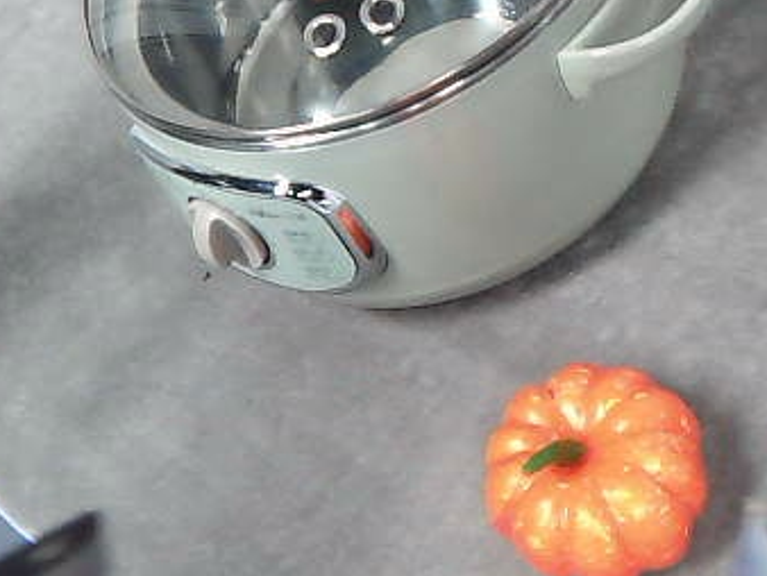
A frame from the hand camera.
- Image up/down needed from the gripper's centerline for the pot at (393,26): Up
